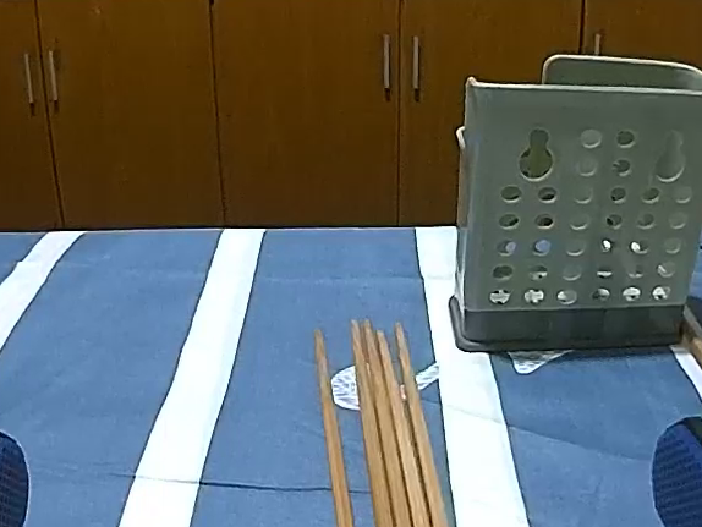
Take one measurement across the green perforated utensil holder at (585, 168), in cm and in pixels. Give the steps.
Actual size: about 15.5 cm
Edge pixels: (587, 346), (597, 57)
Size in pixels = sqrt((597 - 587)^2 + (346 - 57)^2) = 289 px
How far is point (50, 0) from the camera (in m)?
1.44
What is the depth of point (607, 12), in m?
1.46
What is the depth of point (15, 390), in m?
0.35
